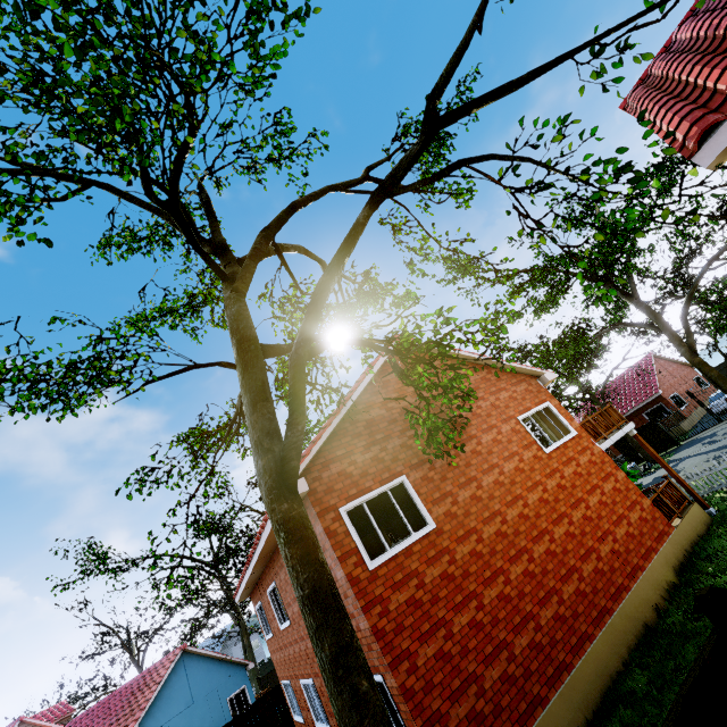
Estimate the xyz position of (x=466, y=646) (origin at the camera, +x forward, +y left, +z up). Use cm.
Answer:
(729, -206, -569)

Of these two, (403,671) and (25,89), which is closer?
(25,89)

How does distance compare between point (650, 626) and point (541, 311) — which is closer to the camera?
point (650, 626)

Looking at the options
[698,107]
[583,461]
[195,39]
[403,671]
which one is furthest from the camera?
[583,461]

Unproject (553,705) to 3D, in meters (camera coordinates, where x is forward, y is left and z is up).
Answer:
(7.13, -3.73, -6.72)

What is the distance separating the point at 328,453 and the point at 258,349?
3670 mm

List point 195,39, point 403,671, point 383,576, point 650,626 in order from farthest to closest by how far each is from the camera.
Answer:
1. point 650,626
2. point 383,576
3. point 403,671
4. point 195,39

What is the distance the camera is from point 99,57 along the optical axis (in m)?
4.07

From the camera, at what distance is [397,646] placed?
22.7ft

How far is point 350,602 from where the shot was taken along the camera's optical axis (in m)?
7.48

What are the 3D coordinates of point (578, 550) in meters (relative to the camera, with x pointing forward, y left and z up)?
(9.59, -5.68, -4.93)

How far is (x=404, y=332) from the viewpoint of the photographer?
8.30 metres

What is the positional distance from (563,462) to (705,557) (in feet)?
14.0

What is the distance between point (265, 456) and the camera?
5.64 m

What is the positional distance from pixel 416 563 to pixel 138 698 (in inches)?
977

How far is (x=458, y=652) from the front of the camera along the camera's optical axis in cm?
718

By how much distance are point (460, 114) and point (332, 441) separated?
7223 mm

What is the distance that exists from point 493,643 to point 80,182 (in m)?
14.5

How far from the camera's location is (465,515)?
9.16m

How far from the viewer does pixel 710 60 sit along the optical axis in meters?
5.03

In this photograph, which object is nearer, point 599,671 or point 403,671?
point 403,671

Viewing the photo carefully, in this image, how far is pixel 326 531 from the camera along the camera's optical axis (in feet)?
25.7

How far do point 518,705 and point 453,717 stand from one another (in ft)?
4.68
